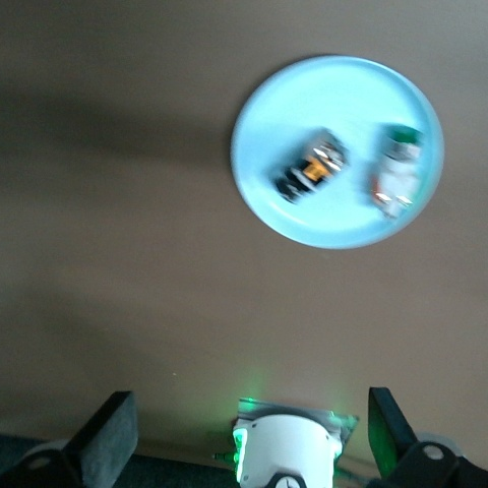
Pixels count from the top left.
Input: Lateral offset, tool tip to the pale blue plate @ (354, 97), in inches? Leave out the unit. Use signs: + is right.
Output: 2.9
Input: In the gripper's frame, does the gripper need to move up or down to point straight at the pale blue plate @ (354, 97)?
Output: up
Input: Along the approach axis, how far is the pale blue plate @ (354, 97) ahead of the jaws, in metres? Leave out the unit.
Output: 0.188
